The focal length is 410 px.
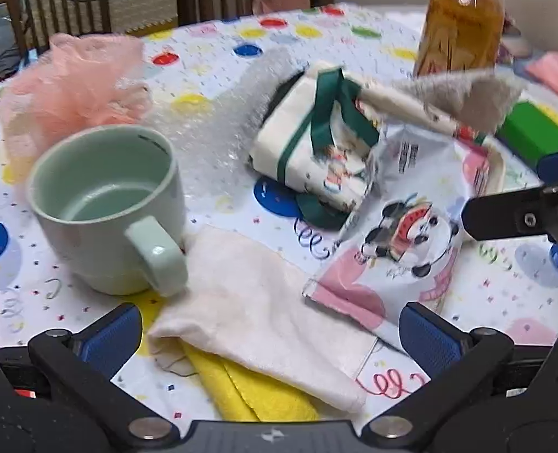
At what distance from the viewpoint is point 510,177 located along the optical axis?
32.9 centimetres

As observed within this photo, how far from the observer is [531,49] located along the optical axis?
1.925 feet

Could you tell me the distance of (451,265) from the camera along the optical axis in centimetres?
21.3

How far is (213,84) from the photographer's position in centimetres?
42.8

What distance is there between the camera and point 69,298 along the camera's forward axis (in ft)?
0.76

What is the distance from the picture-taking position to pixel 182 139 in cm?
34.3

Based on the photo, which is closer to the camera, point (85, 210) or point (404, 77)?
point (85, 210)

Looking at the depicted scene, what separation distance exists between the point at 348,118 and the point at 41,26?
1677 mm

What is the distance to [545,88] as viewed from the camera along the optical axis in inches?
18.95

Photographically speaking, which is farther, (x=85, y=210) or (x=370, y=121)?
(x=370, y=121)

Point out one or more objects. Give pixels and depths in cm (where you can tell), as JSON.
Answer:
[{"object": "pink panda wet-wipe pack", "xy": [407, 227], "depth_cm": 23.3}, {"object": "peach bath pouf", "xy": [73, 90], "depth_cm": 26.4}, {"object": "mint mug", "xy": [106, 205]}, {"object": "yellow cloth", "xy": [254, 397], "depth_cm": 17.6}, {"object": "white cloth", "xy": [270, 310], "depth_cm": 21.0}]

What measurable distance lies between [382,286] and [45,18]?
1.78 metres

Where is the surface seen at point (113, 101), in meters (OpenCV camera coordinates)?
(-0.128, -0.095, 0.288)

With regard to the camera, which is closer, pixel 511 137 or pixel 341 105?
pixel 341 105

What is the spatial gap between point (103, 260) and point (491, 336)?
17.9 centimetres

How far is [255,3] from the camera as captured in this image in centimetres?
100.6

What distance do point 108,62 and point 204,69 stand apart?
0.640 feet

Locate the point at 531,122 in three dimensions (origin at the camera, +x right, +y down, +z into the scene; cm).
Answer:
(25.4, -10.1, 34.6)
